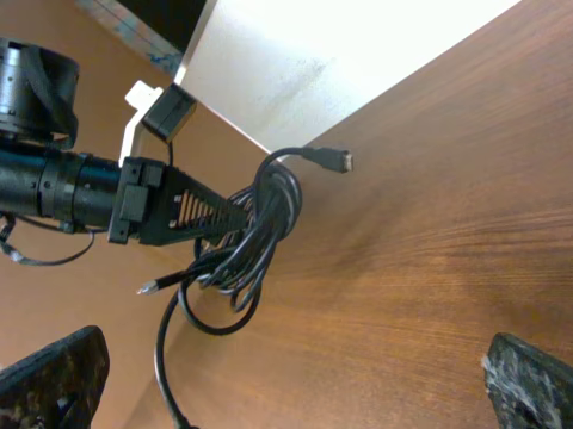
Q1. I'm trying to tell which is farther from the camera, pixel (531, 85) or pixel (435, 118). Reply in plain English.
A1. Probably pixel (435, 118).

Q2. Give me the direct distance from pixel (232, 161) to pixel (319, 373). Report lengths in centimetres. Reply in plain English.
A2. The distance is about 81.4 cm.

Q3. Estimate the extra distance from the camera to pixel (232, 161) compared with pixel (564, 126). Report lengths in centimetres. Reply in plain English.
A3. 80.8 cm farther.

